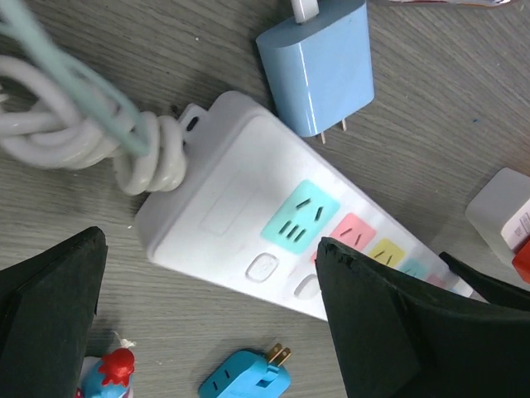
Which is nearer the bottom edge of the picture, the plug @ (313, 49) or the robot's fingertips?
The robot's fingertips.
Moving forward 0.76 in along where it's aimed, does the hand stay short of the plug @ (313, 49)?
Yes.
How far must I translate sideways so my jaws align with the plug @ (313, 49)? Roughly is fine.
0.04 m right.
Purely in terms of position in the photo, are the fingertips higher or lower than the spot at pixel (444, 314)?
Higher.
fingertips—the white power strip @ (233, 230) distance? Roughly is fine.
~0.01 m.
